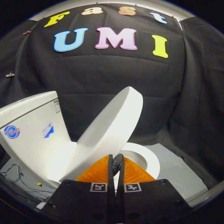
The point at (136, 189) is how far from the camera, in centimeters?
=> About 5.7 centimeters.
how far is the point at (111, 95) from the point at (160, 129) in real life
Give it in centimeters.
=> Around 62.4 centimeters.
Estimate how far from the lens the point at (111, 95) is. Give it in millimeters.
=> Around 757 millimeters.
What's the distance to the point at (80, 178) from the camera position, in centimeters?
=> Depth: 7.8 centimeters.
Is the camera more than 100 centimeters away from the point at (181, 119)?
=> no
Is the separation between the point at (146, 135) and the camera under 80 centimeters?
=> no
